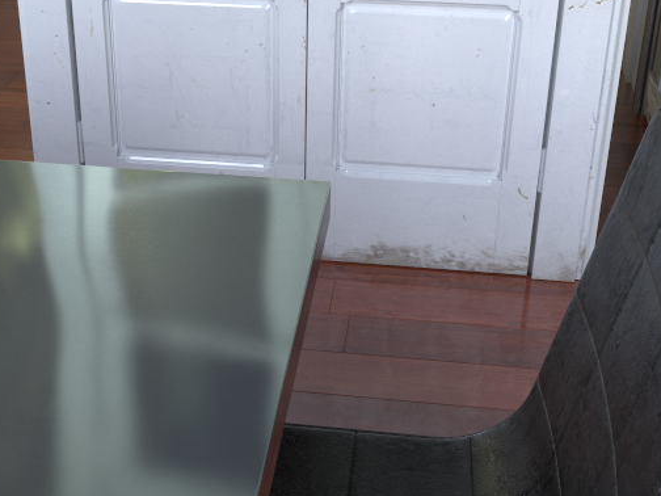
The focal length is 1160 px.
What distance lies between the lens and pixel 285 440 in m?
1.41

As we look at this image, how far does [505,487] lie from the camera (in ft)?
4.31

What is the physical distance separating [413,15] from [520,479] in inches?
52.3

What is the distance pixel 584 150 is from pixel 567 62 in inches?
8.0

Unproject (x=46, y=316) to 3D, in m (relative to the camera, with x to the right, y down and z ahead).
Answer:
(-0.32, 0.08, 1.28)

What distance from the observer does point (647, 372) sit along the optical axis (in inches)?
40.5

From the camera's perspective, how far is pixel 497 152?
255 cm

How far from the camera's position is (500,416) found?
2.22 meters

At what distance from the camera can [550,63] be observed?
7.94 feet

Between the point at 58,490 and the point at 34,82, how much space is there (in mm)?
1670

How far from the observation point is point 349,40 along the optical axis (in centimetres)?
245

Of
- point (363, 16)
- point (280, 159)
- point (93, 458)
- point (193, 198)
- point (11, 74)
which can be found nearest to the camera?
point (93, 458)

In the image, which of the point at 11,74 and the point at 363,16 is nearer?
the point at 363,16

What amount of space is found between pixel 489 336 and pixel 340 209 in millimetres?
451

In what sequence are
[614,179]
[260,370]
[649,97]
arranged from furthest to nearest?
[649,97], [614,179], [260,370]

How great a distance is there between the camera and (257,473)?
1.07 metres

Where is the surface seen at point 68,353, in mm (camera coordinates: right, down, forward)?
(-277, 112, 1221)

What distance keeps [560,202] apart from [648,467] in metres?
1.67

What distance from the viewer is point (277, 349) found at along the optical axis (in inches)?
48.7

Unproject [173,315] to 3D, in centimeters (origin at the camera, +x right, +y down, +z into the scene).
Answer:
(-17, 8, 129)

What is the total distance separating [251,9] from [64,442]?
4.96 ft

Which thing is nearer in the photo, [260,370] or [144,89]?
[260,370]

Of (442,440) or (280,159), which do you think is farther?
(280,159)
